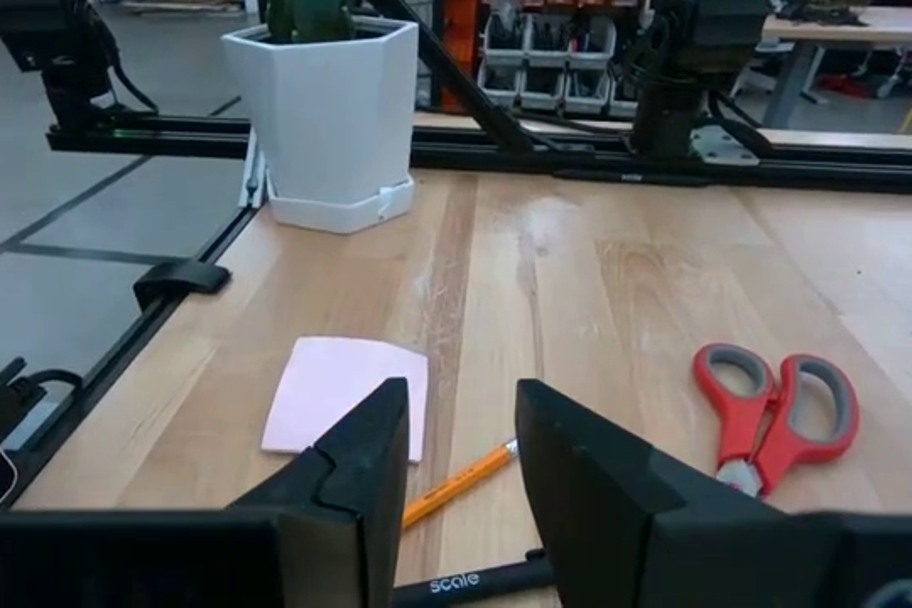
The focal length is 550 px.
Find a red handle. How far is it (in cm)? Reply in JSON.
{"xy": [740, 407], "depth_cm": 26.5}
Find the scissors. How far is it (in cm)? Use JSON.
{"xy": [752, 470], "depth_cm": 24.0}
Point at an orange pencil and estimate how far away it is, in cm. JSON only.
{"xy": [445, 492], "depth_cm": 23.2}
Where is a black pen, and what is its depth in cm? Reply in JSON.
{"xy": [497, 581], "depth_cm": 19.6}
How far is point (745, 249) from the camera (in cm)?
41.1
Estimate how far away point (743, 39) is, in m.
0.438
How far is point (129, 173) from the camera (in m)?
2.612
